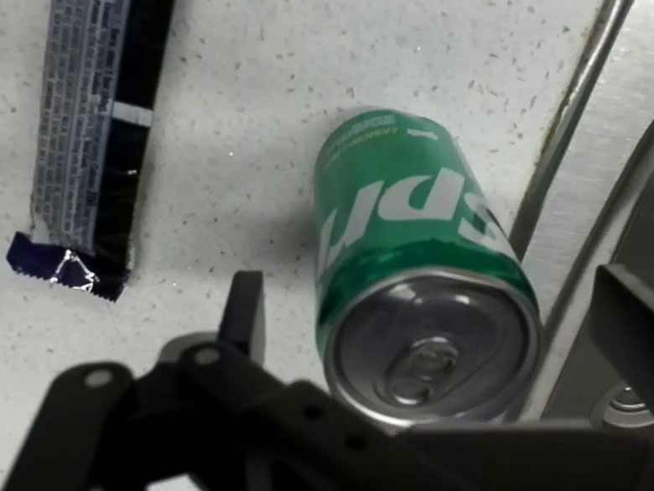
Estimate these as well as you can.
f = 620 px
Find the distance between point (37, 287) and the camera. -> 262 mm
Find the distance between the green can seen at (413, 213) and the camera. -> 152 mm
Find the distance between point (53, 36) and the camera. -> 190 mm
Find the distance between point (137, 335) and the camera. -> 274 mm
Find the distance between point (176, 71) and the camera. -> 216 mm
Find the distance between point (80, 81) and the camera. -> 198 mm
